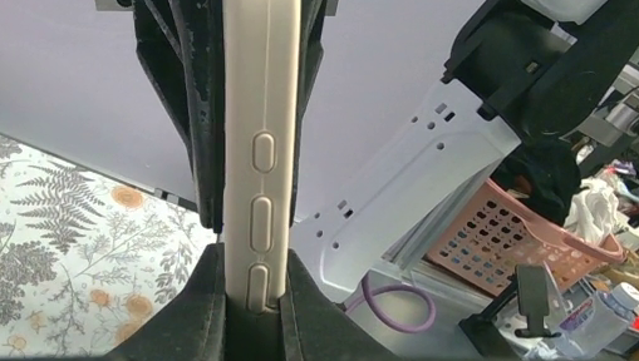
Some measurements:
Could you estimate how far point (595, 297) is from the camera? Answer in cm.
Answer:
73.3cm.
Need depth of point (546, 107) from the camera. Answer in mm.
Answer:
376mm.
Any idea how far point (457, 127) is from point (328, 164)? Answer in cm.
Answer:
39.4cm.
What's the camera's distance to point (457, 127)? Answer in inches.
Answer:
15.7in.
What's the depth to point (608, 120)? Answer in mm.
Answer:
906mm.
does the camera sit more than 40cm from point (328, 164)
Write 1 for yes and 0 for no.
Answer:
1
